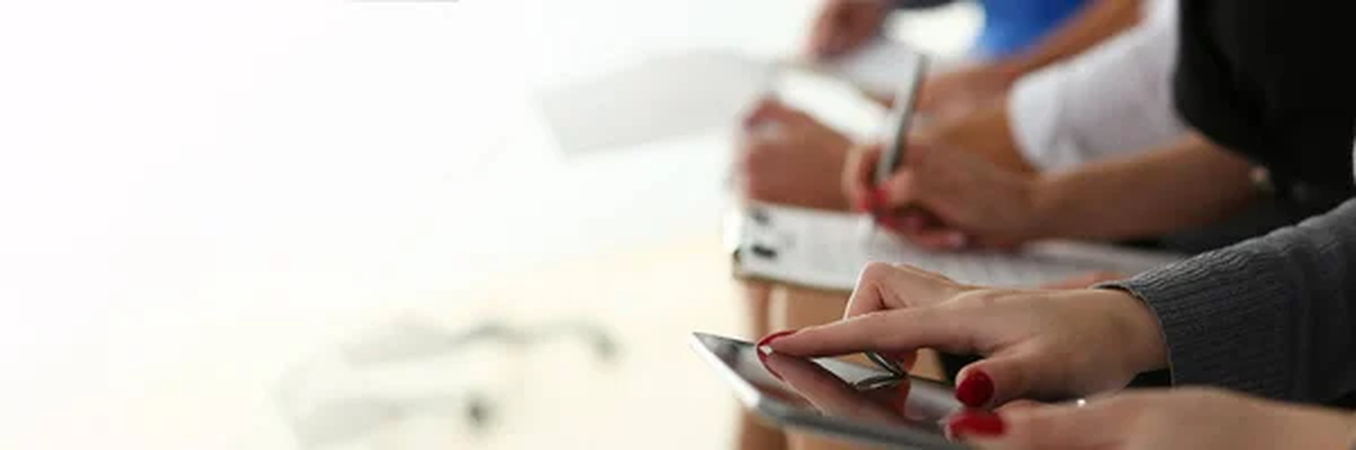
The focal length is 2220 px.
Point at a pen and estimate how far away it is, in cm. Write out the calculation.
Pixel: (898, 125)
Edge pixels: (871, 236), (918, 53)
Span in the image = √((918 − 871)² + (236 − 53)²) = 189 px
Real span ≈ 12.0 cm
Depth = focal length × real span ÷ span in the image = 2220 × 12.0 ÷ 189 = 141.0 cm
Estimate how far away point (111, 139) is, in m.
1.209
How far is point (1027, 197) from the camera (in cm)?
136.2
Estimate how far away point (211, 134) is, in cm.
128.1
